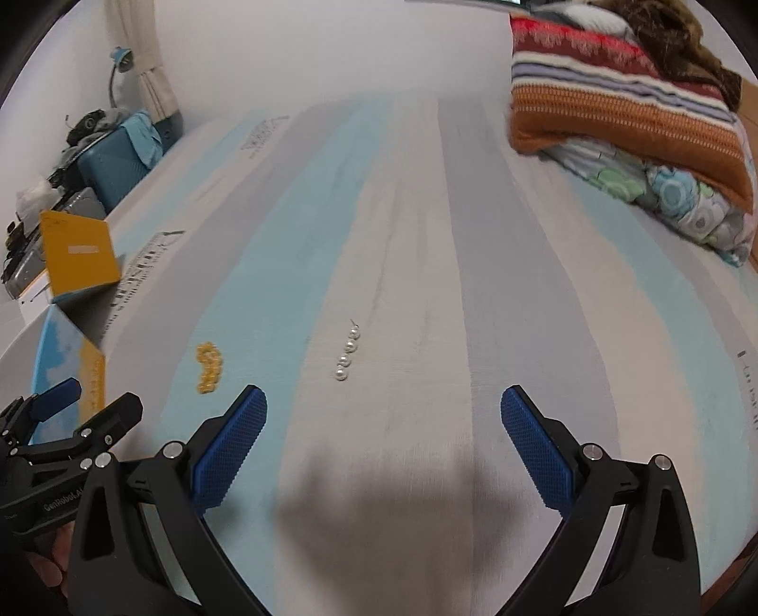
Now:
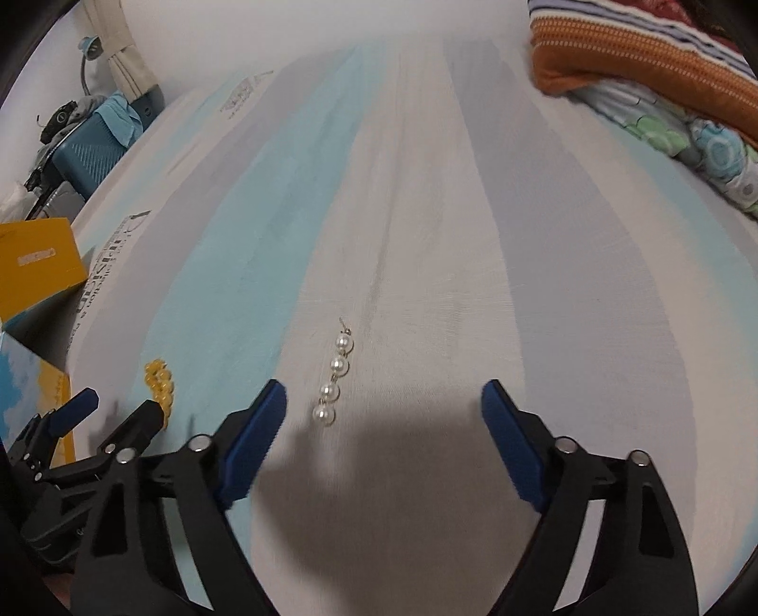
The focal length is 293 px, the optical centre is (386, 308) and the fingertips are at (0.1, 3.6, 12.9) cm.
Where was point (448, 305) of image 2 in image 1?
[426, 318]
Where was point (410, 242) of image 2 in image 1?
[402, 276]
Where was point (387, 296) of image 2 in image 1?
[384, 311]
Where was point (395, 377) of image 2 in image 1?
[390, 365]
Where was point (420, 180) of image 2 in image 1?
[411, 230]
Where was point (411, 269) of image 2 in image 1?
[402, 294]
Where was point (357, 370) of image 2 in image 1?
[362, 357]
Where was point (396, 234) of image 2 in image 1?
[392, 270]
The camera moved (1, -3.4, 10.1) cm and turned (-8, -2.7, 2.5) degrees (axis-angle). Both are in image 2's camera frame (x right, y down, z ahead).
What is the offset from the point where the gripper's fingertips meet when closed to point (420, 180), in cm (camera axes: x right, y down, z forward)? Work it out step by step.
In image 1: (411, 230)
Lens distortion: small
With the camera's turn undone = (411, 230) rotated by (8, 2.7, -2.5) degrees = (422, 182)
Shift in x = 422 - 420 = 2 px, too small to triangulate
Depth ~ 26.3 cm
Right of the camera ~ 3.3 cm
Down from the camera ~ -12.5 cm
Offset = (right, down, depth) - fingertips = (3.3, -12.5, 26.3) - (0.1, 3.6, 12.9) = (3.2, -16.1, 13.4) cm
Is that point where the fingertips would close? no
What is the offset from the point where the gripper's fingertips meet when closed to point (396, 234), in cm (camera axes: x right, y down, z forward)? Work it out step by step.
In image 1: (392, 270)
Lens distortion: small
With the camera's turn undone = (392, 270) rotated by (8, 2.7, -2.5) degrees = (404, 227)
Shift in x = 404 - 396 = 8 px, too small to triangulate
Depth ~ 22.3 cm
Right of the camera ~ 0.8 cm
Down from the camera ~ -5.8 cm
Offset = (right, down, depth) - fingertips = (0.8, -5.8, 22.3) - (0.1, 3.6, 12.9) = (0.7, -9.4, 9.4) cm
Is that point where the fingertips would close? no
